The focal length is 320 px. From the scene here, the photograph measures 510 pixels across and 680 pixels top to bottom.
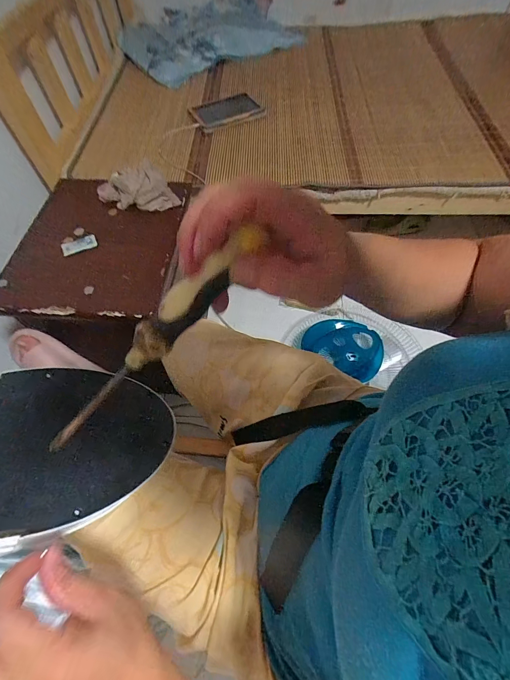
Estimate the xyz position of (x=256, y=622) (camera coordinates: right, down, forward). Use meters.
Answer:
(0.002, 0.265, 0.300)

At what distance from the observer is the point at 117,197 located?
0.69 m

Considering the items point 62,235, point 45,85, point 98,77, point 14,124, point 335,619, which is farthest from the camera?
point 98,77

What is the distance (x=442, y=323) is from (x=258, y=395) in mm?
250

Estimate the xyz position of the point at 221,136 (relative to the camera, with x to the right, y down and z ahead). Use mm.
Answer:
(-105, -634, 996)

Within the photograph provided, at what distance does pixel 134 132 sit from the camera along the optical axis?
1.09m

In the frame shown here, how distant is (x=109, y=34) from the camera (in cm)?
123.8

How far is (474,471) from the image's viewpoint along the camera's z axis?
7.00 inches

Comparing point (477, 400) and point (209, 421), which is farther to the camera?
point (209, 421)

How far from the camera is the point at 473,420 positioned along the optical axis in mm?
195

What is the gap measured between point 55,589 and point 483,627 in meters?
0.24

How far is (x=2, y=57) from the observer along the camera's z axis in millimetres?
758

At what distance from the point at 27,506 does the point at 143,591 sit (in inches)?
5.65

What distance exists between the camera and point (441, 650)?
5.64 inches

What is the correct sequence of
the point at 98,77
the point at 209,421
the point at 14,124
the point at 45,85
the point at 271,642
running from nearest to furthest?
the point at 271,642 → the point at 209,421 → the point at 14,124 → the point at 45,85 → the point at 98,77

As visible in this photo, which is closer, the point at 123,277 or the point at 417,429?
the point at 417,429

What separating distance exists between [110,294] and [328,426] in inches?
18.58

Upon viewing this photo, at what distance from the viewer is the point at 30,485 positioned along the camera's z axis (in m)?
0.25

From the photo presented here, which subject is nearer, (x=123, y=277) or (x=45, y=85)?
(x=123, y=277)

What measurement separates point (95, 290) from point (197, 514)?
45.3cm

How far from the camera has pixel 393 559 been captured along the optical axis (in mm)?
172

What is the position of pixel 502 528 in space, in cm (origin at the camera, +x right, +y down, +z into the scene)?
(12.2, 9.3, 15.8)

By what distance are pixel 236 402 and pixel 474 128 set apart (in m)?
1.19
